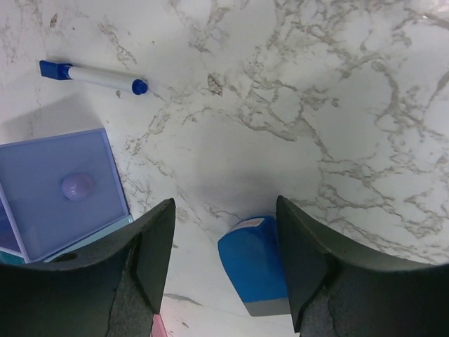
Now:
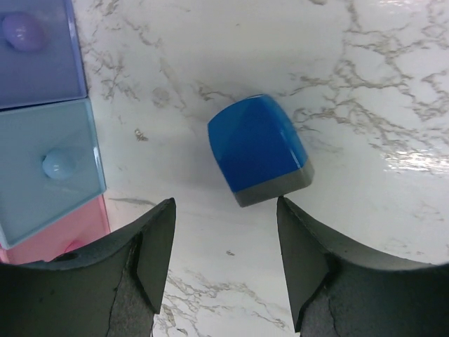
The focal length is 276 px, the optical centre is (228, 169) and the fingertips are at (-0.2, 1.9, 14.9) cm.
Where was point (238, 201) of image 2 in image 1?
[248, 310]
